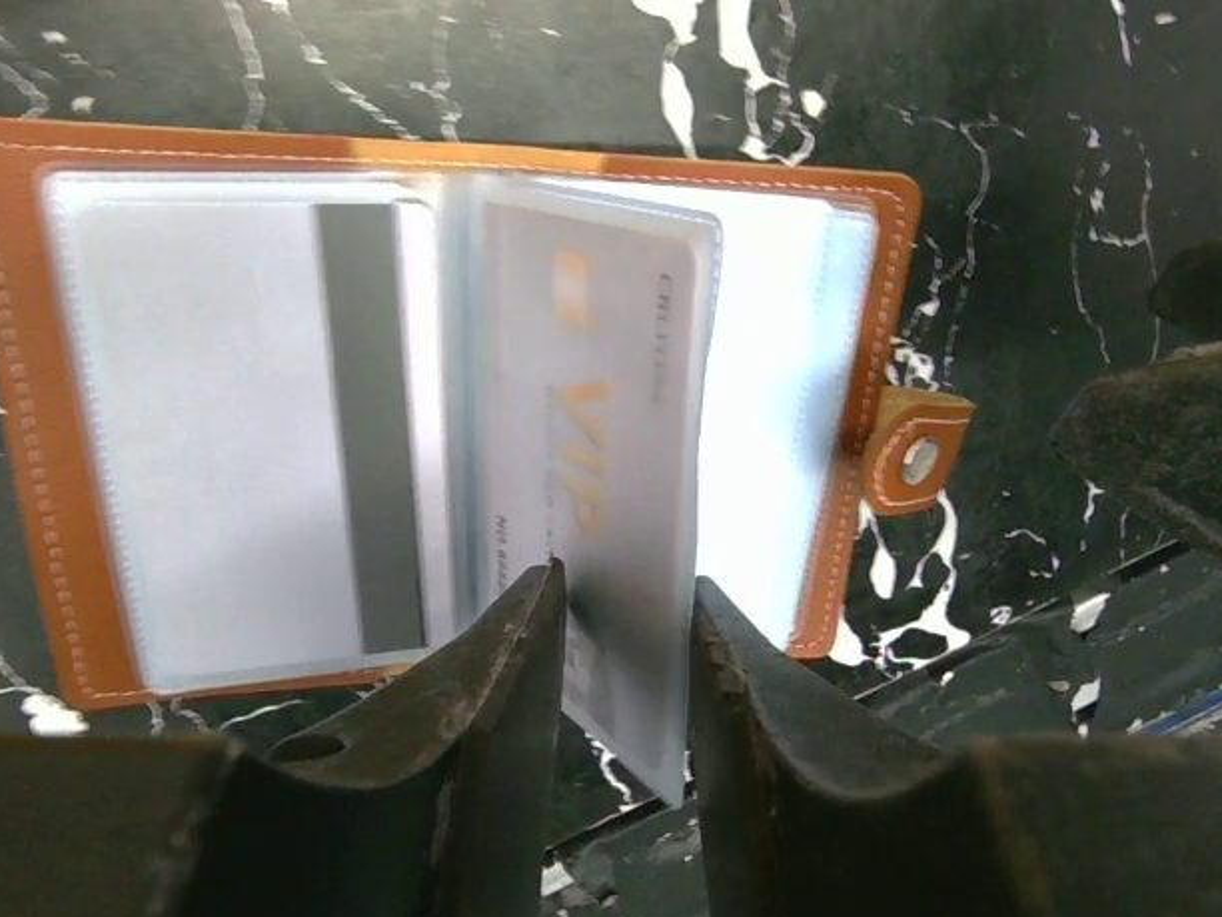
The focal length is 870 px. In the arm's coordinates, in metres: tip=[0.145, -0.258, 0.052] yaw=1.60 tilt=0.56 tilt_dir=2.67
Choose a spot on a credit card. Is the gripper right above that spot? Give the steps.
Credit card: at (602, 260)
Going straight down, the gripper lands at: (617, 590)
Gap right in the image ≈ -0.003 m
Gap up in the image ≈ 0.056 m
Image right, in the arm's axes = (cos(yaw), sin(yaw)) = (cos(1.60), sin(1.60)) = (-0.029, 1.000)
Image up, in the arm's axes = (-sin(yaw), cos(yaw)) = (-1.000, -0.029)
Move = gap right × image right + gap up × image up = -0.003 × (-0.029, 1.000) + 0.056 × (-1.000, -0.029) = (-0.056, -0.005) m
Target = tip + move = (0.145, -0.258) + (-0.056, -0.005) = (0.089, -0.263) m
Distance to move = √((-0.056)² + (-0.005)²) = 0.056 m
Lined up (within 0.02 m)? 0.056 ≥ 0.02, so no
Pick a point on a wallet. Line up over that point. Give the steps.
Wallet: at (262, 290)
Going straight down, the gripper lands at: (617, 590)
Gap right in the image ≈ -0.053 m
Gap up in the image ≈ 0.049 m
Image right, in the arm's axes = (cos(yaw), sin(yaw)) = (cos(1.60), sin(1.60)) = (-0.029, 1.000)
Image up, in the arm's axes = (-sin(yaw), cos(yaw)) = (-1.000, -0.029)
Move = gap right × image right + gap up × image up = -0.053 × (-0.029, 1.000) + 0.049 × (-1.000, -0.029) = (-0.047, -0.054) m
Target = tip + move = (0.145, -0.258) + (-0.047, -0.054) = (0.098, -0.312) m
Distance to move = √((-0.047)² + (-0.054)²) = 0.072 m
Lined up already (within 0.02 m)? 0.072 ≥ 0.02, so no
